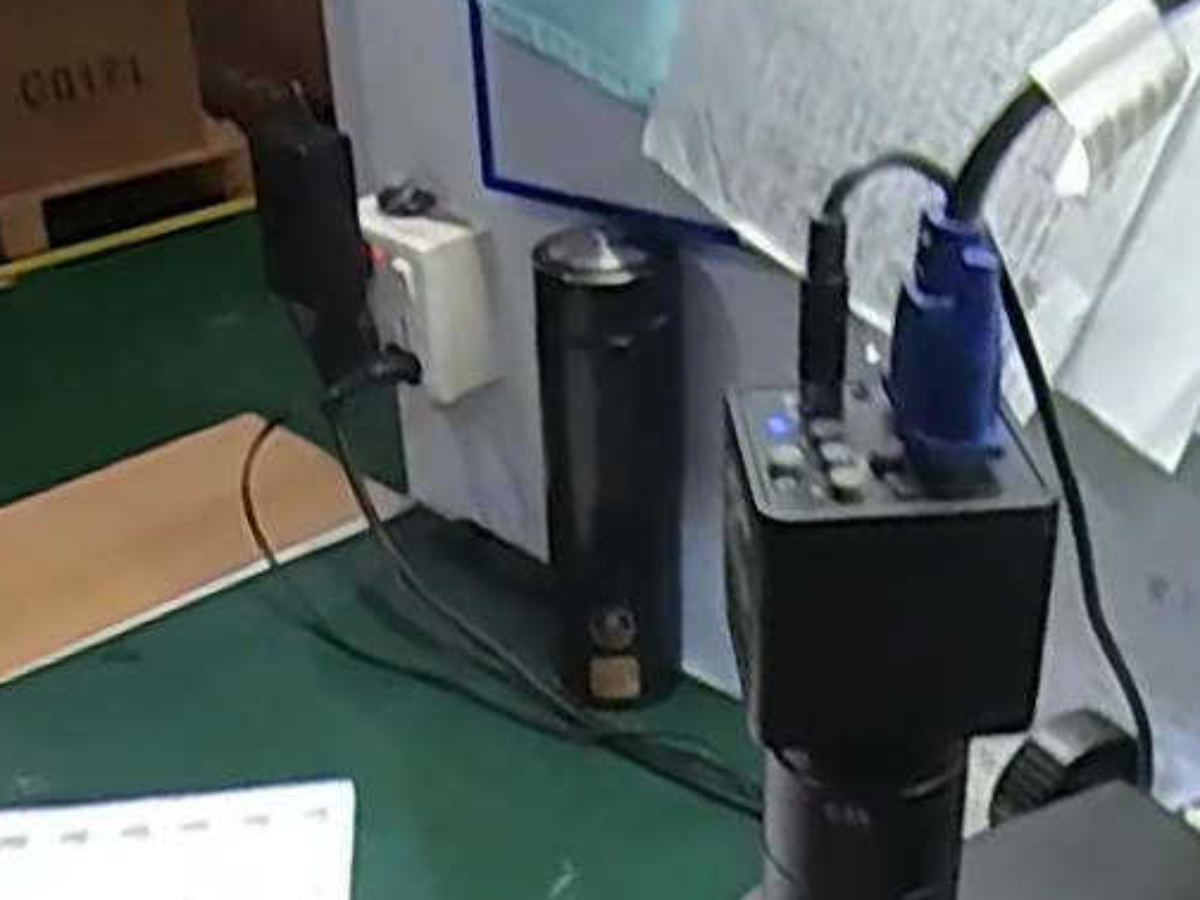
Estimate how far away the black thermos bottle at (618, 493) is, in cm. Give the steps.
Edge pixels: (603, 223), (618, 708)
Real span: about 23.0 cm
Span in the image = sqrt((618 - 603)^2 + (708 - 223)^2) = 485 px
Focal length: about 1620 px
Distance = focal length * real span / span in the image = 1620 * 23.0 / 485 = 76.8 cm
